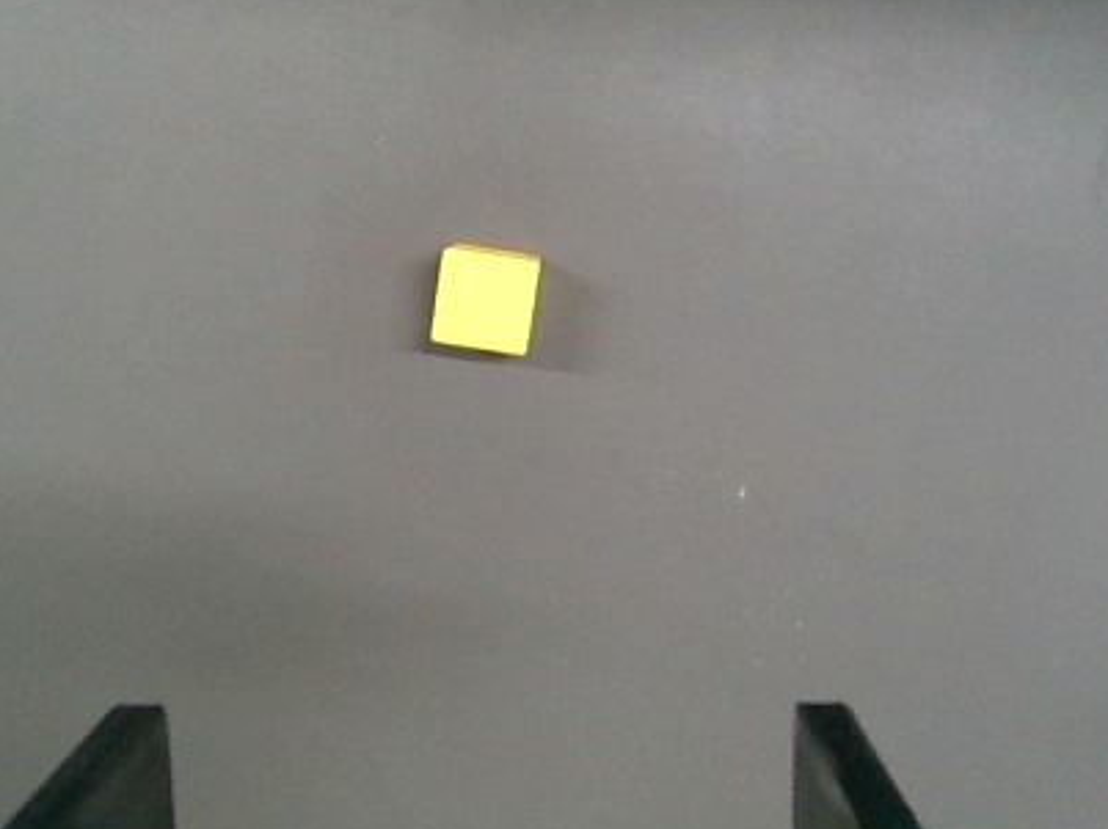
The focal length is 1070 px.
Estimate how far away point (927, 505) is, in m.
0.61
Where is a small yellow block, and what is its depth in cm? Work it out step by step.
Position in the image: (483, 312)
Endpoints: (478, 347), (493, 250)
Size in pixels = √((493 - 478)² + (347 - 250)²) = 98 px
Real size ≈ 5.1 cm
Distance from the camera = focal length · real size / size in pixels = 1070 · 5.1 / 98 = 55.7 cm
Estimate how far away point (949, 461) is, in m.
0.61
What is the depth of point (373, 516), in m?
0.62
